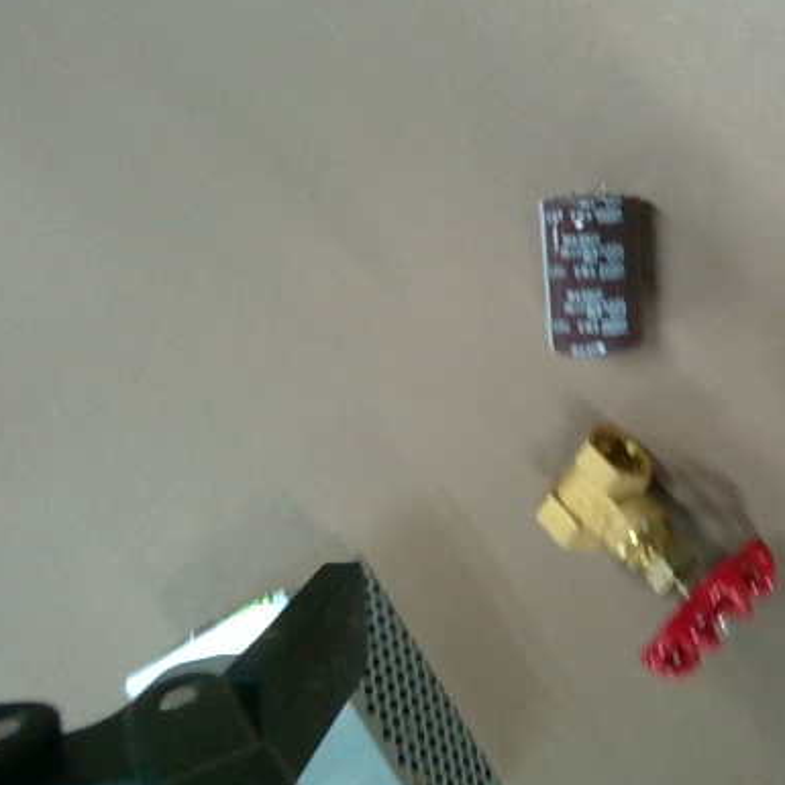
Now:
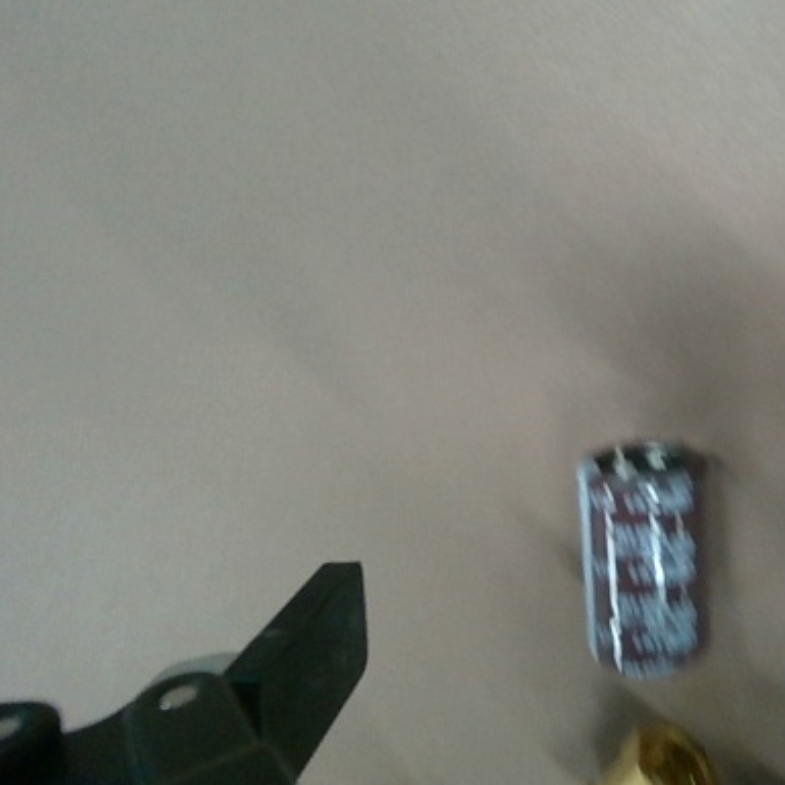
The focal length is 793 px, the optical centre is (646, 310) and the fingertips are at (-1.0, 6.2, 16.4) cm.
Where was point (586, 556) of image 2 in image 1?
[544, 270]
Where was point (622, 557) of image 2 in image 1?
[569, 259]
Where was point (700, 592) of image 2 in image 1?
[628, 289]
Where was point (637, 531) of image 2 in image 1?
[579, 238]
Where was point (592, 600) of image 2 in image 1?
[548, 300]
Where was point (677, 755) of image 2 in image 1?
[623, 448]
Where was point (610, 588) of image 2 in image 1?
[561, 288]
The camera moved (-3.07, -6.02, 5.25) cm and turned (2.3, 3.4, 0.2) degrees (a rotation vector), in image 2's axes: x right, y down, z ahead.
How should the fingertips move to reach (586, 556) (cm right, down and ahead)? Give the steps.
Match in image 1: (544, 270)
Lens distortion: small
Without the rotation = (544, 270) rotated by (-2.3, -3.4, -0.2) degrees = (496, 302)
Disparity in y = 302 - 556 = -254 px
Pixels from centre = 302 - 310 = -8 px
Depth = (focal length · move down - pixels from centre · move ahead) / disparity = (793 · (-6.02) - (-8) · 5.25) / (-254) = (-4773.86 - (-42)) / (-254) = -4731.86 / (-254) = 18.6 cm
Right of the camera = (x - centre x) · depth / focal length = (586 - 646) · 18.6 / 793 = -1.4 cm
Down from the camera = (y - centre y) · depth / focal length = (556 - 310) · 18.6 / 793 = 5.8 cm
From the fingertips = (right, down, depth) - fingertips = (-1.4, 5.8, 18.6) - (-1.0, 6.2, 16.4) = (-0.4, -0.4, 2.2) cm
Between the fingers? no
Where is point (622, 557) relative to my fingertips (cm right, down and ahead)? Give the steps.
Match in image 1: (569, 259)
Lens distortion: small
Without the rotation = (569, 259) rotated by (-2.3, -3.4, -0.2) degrees = (521, 291)
Disparity in y = 291 - 557 = -266 px
Pixels from centre = 291 - 310 = -19 px
Depth = (focal length · move down - pixels from centre · move ahead) / disparity = (793 · (-6.02) - (-19) · 5.25) / (-266) = (-4773.86 - (-99.75)) / (-266) = -4674.11 / (-266) = 17.6 cm
Right of the camera = (x - centre x) · depth / focal length = (622 - 646) · 17.6 / 793 = -0.5 cm
Down from the camera = (y - centre y) · depth / focal length = (557 - 310) · 17.6 / 793 = 5.5 cm
From the fingertips = (right, down, depth) - fingertips = (-0.5, 5.5, 17.6) - (-1.0, 6.2, 16.4) = (0.5, -0.7, 1.2) cm
Between the fingers? maybe
